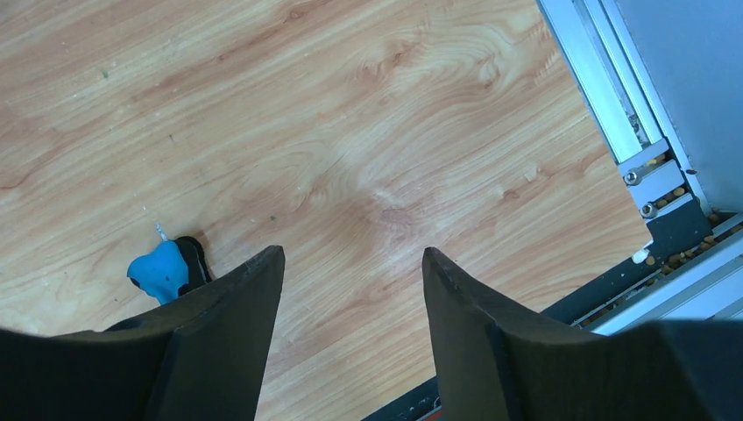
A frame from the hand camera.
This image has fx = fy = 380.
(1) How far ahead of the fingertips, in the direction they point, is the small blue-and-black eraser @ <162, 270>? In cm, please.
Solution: About 3.4 centimeters
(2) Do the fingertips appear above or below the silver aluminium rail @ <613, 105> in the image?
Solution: Below
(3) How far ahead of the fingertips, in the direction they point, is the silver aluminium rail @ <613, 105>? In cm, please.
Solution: About 15.7 centimeters
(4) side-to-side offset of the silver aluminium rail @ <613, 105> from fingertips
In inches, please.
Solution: Right 7.4 inches
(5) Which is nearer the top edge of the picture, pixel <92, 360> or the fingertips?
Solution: The fingertips
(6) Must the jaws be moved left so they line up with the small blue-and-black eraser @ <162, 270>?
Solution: Yes
